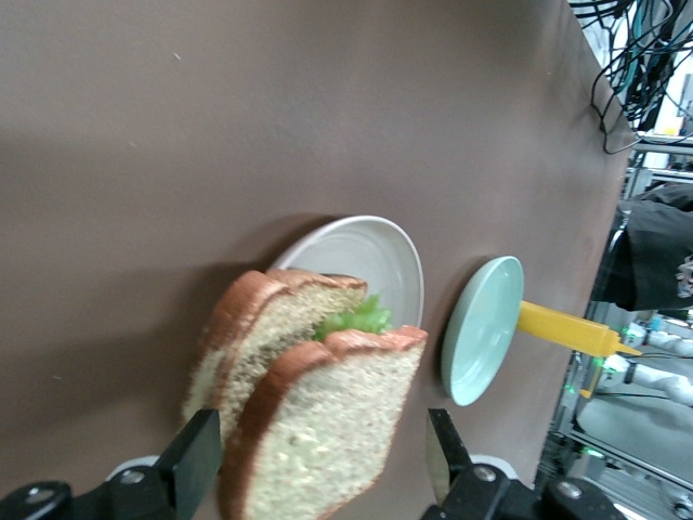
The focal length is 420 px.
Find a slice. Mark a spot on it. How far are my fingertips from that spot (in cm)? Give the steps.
Where the fingertips would meet: at (324, 423), depth ≈ 16.4 cm
Slice: at (267, 313), depth ≈ 19.3 cm
Forward = object depth − fingertip depth = 19.3 − 16.4 = 2.9 cm
Right of the fingertips ≈ -2.8 cm
Down from the fingertips ≈ -4.0 cm
Distance = √(forward² + right² + down²) = √(2.9² + (-2.8)² + (-4.0)²) = 5.7 cm
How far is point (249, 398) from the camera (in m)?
0.19
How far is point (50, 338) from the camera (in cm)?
17.5
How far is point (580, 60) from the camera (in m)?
0.61
